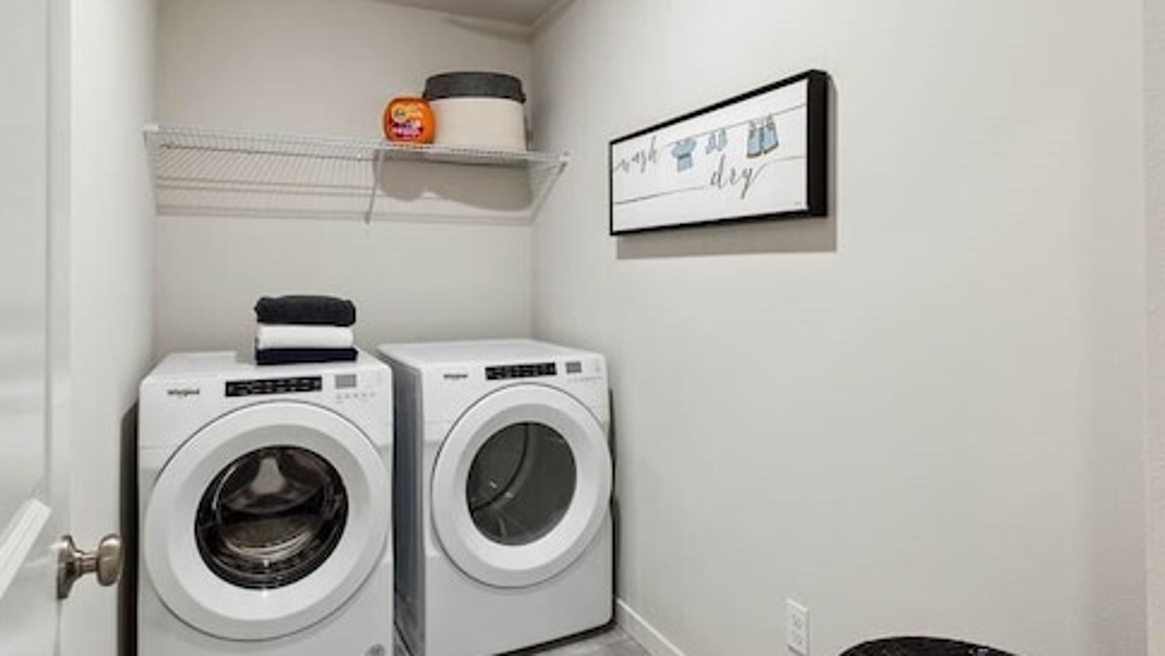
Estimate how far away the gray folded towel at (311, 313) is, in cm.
220.8
